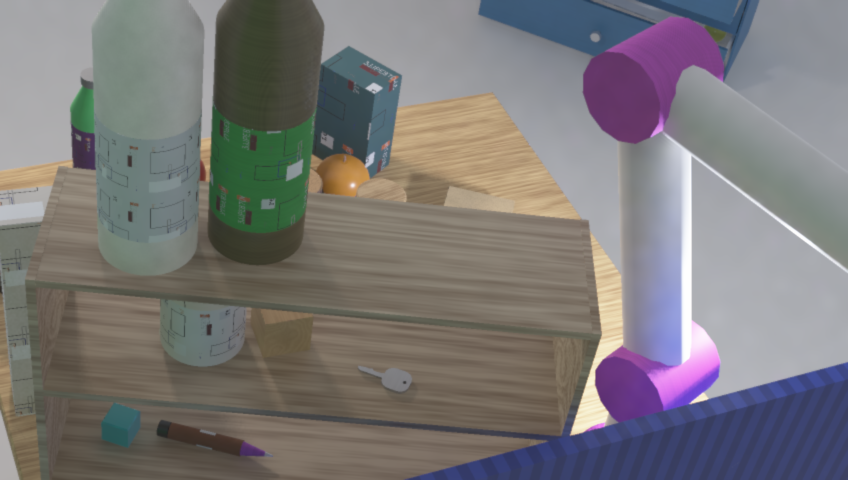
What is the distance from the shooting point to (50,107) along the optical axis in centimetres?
322.0

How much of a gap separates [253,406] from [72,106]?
2.318 feet

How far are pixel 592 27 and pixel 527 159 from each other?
4.934 feet

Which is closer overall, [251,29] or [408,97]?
[251,29]

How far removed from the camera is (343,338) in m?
1.440

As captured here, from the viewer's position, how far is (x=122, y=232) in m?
1.234

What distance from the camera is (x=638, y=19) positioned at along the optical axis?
138.60 inches

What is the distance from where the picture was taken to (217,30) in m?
1.154

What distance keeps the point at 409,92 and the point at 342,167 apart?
1476 millimetres

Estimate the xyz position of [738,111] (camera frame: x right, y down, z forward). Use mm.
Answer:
(297, -121, 1357)

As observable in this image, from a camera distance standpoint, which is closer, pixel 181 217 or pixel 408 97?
pixel 181 217

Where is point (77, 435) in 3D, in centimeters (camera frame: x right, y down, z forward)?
(-35.9, 20.3, 148.9)

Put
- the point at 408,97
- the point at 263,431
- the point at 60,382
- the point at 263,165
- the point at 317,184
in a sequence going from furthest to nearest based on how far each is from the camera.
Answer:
the point at 408,97 → the point at 317,184 → the point at 263,431 → the point at 60,382 → the point at 263,165

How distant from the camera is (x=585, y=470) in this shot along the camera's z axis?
1.365m

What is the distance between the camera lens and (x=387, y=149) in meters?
2.081

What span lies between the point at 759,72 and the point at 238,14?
2760 millimetres

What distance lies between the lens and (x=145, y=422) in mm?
1513
